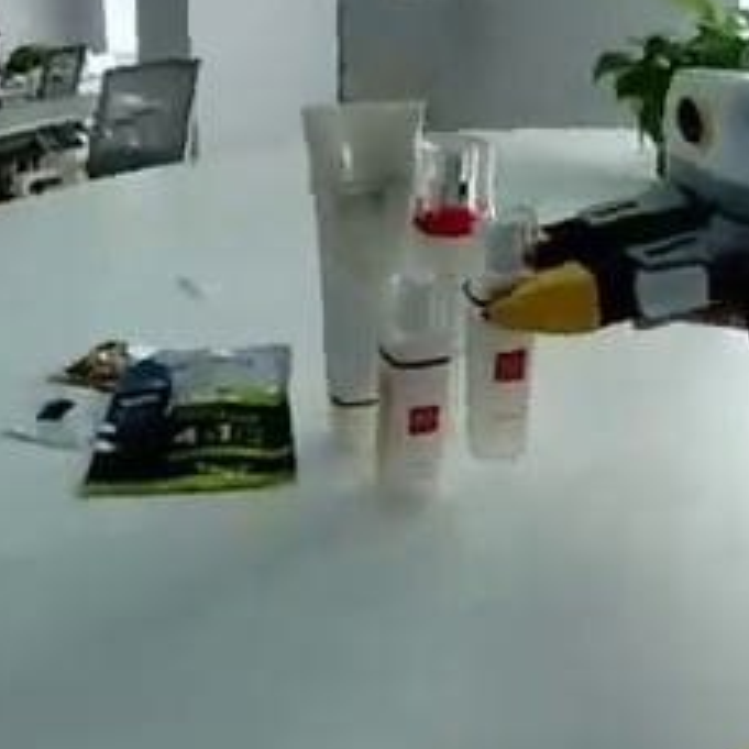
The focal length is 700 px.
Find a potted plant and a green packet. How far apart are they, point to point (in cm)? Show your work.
Potted plant: at (730, 31), depth: about 82.1 cm
Green packet: at (202, 417), depth: about 41.6 cm
Offset across the image: about 100.2 cm
Depth offset = 82.1 - 41.6 = 40.5 cm
Straight-line distance = sqrt(offset across the image^2 + depth offset^2) = sqrt(100.2^2 + 40.5^2) = 108.1 cm
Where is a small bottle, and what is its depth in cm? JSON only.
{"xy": [420, 325], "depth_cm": 29.2}
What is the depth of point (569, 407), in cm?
42.0
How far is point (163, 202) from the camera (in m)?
0.870
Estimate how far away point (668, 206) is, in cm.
29.5
